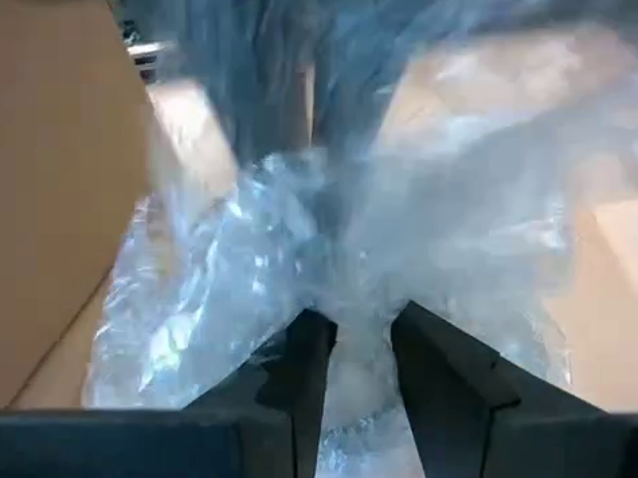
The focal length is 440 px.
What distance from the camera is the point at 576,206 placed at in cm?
23.1

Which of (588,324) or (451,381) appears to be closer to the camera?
(451,381)

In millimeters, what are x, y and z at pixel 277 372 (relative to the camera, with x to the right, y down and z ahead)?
(-7, 21, 68)

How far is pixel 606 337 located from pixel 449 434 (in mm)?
150

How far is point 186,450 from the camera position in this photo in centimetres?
3.5

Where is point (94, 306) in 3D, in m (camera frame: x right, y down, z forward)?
(-0.137, 0.041, 0.263)

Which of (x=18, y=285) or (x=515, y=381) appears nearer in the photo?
(x=515, y=381)

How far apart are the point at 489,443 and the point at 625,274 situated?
18.6 centimetres

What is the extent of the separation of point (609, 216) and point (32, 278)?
1.000 ft

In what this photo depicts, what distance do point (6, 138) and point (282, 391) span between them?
21.9 cm

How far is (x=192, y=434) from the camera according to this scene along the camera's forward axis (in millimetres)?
35

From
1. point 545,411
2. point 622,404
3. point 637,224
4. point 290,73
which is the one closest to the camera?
point 545,411

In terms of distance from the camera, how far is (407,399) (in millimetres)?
93

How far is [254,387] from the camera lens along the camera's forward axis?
0.063 metres

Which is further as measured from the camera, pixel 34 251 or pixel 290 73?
pixel 34 251

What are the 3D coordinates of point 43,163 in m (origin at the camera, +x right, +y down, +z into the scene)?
(-0.146, -0.040, 0.230)

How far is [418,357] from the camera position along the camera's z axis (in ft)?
0.280

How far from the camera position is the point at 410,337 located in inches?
3.52

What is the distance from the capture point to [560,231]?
218 millimetres

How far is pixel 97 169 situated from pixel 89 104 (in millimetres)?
39

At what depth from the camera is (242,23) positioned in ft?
0.266

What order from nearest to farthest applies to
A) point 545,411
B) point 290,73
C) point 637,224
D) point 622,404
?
point 545,411 < point 290,73 < point 622,404 < point 637,224

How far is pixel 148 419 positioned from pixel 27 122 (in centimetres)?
24.0
